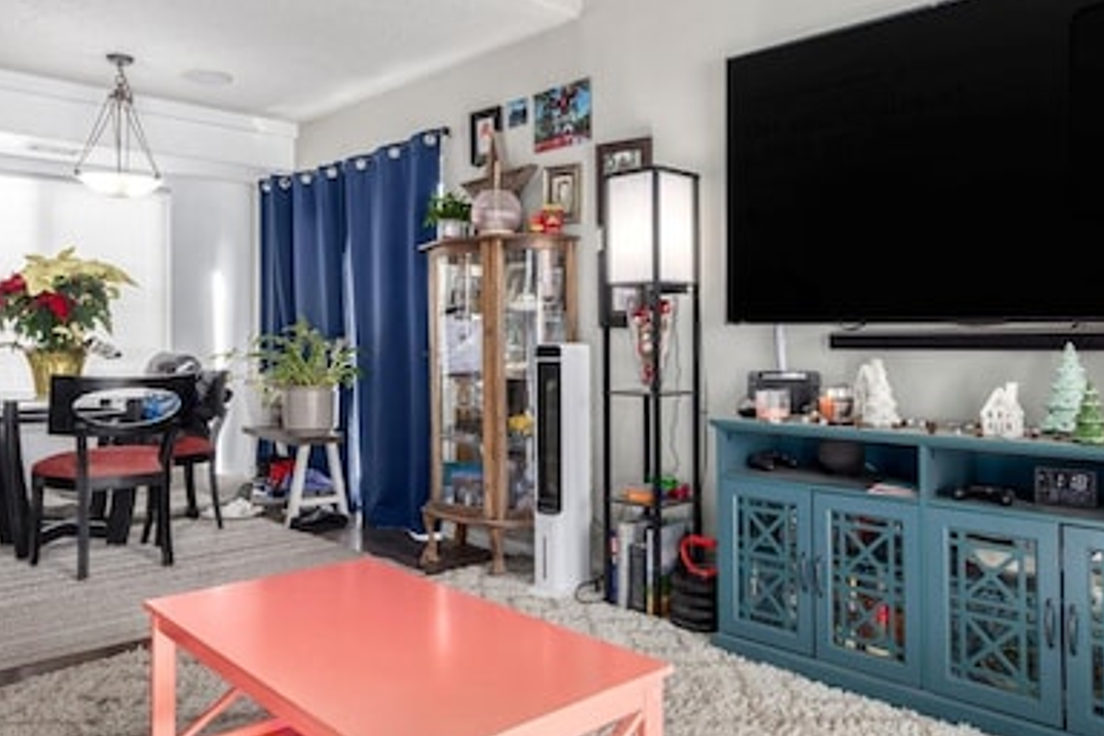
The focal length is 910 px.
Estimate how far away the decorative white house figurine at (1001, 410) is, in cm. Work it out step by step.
Edges: (1007, 381), (1007, 439)
True span ≈ 15.1 cm
Apparent span = 439 - 381 = 58 px
Distance from the camera = focal length * true span / apparent span = 910 * 15.1 / 58 = 236.9 cm
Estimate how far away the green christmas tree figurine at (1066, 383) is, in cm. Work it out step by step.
Edges: (1073, 344), (1049, 434)
True span ≈ 23.5 cm
Apparent span = sqrt((1073 - 1049)^2 + (434 - 344)^2) = 93 px
Distance from the camera = focal length * true span / apparent span = 910 * 23.5 / 93 = 229.9 cm
